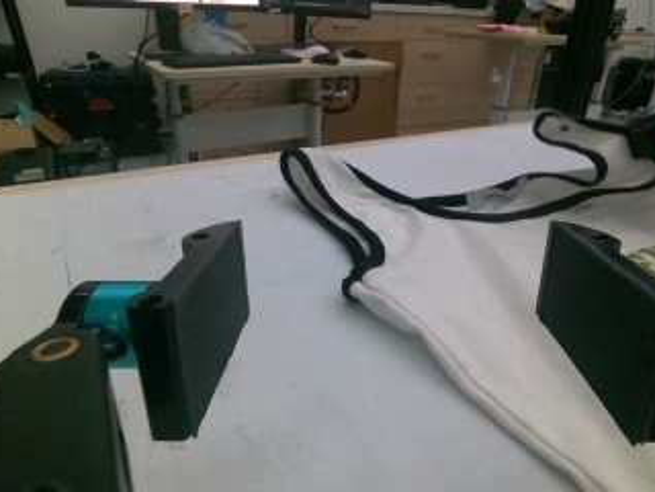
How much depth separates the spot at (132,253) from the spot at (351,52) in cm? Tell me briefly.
143.6 centimeters, approximately.
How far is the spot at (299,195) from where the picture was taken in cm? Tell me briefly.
Approximately 33.5 centimeters.
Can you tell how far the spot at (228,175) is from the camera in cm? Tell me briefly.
Maybe 39.8 centimeters.
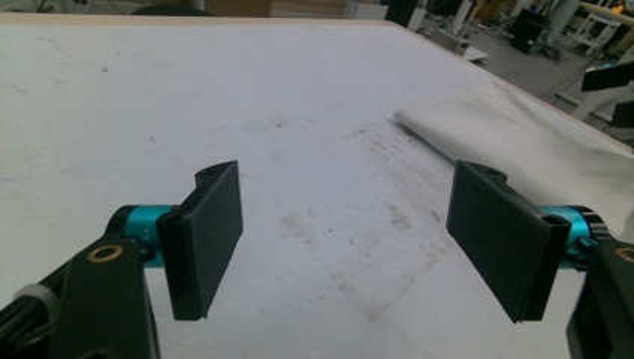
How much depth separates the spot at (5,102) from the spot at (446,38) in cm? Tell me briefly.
268.3 centimeters, approximately.
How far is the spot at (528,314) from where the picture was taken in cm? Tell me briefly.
Approximately 7.5 centimeters.
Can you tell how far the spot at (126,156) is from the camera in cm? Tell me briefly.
Maybe 19.9 centimeters.
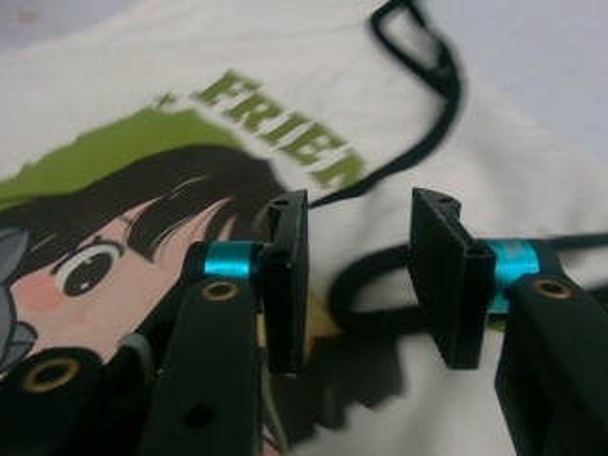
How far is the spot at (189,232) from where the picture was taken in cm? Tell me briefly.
Approximately 15.4 centimeters.
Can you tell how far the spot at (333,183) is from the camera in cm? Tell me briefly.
Maybe 17.1 centimeters.
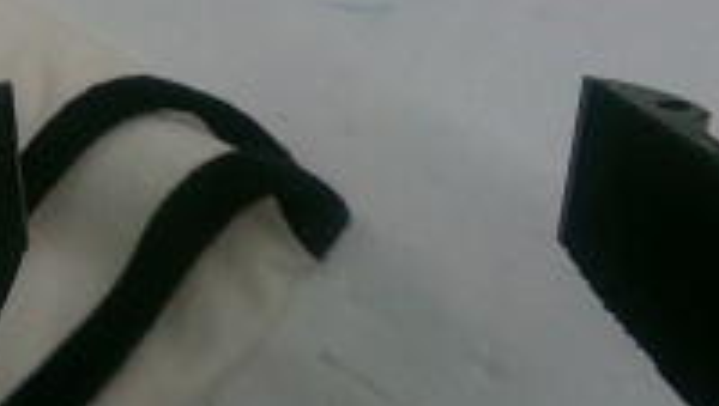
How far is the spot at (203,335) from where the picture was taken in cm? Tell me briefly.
Approximately 12.7 centimeters.
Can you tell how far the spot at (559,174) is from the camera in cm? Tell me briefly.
Maybe 15.2 centimeters.
